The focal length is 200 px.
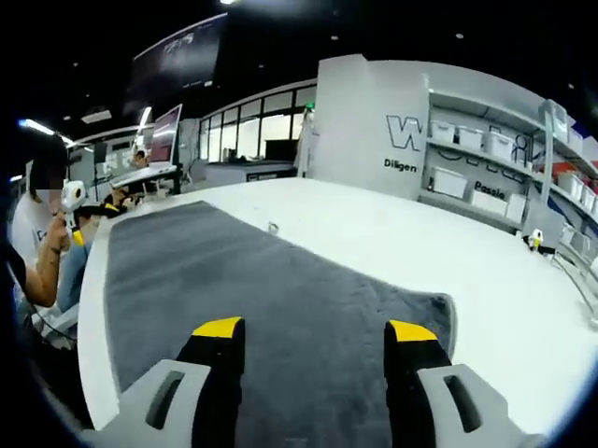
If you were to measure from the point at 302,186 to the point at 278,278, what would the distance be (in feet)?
2.578

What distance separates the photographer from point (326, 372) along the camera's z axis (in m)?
0.135

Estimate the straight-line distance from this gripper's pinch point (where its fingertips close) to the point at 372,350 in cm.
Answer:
7.9

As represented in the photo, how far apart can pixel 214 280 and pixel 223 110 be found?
6343mm

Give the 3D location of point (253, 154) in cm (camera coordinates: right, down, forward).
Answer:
(-140.3, -192.1, 444.6)

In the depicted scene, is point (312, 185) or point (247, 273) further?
point (312, 185)

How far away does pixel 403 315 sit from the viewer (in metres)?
0.198

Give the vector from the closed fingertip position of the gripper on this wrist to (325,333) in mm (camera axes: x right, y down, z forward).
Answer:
(3, 45, 50)

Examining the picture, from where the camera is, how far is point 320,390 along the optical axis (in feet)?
0.388

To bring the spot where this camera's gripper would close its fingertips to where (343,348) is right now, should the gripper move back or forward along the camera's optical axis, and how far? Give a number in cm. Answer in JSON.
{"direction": "forward", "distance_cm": 3.2}

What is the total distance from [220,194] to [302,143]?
83.61 inches

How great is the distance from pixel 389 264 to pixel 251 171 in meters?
2.368

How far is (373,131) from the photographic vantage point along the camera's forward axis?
234.9cm

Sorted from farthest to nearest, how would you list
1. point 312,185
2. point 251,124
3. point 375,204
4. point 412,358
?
point 251,124 → point 312,185 → point 375,204 → point 412,358

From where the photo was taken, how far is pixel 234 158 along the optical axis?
2511 millimetres

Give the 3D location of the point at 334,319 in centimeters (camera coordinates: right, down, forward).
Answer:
(2.5, 9.3, 19.6)

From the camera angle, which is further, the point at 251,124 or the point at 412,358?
the point at 251,124

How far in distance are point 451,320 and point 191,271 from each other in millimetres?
345

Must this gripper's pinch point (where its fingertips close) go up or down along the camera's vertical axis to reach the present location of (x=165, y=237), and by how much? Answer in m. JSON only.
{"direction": "up", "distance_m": 0.045}

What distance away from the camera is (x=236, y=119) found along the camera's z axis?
176.38 inches

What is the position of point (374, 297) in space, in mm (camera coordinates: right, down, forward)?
(80, 82, 231)

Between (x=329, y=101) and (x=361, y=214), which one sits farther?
(x=329, y=101)

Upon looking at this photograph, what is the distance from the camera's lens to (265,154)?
13.048ft

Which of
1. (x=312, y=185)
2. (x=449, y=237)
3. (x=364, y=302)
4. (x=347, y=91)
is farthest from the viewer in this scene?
(x=347, y=91)

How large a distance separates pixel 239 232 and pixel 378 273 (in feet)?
0.904

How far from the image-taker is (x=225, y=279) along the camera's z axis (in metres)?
0.242

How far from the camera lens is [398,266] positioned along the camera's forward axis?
313 mm
